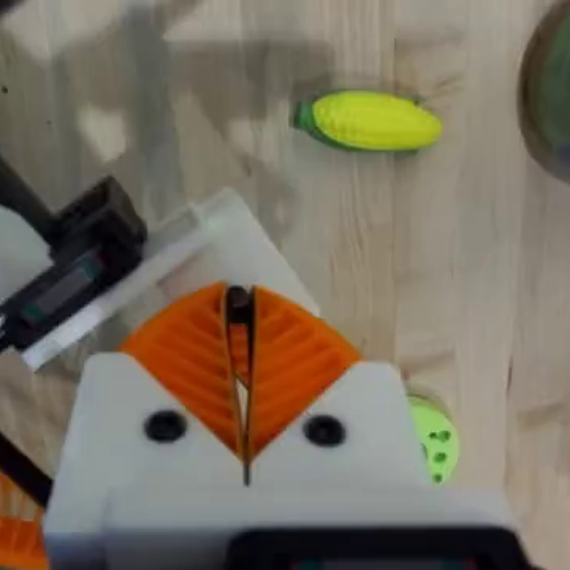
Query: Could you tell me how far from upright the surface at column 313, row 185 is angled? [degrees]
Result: 90
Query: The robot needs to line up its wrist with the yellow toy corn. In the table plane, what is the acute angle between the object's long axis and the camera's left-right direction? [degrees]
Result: 3
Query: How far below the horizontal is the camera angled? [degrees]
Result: 67
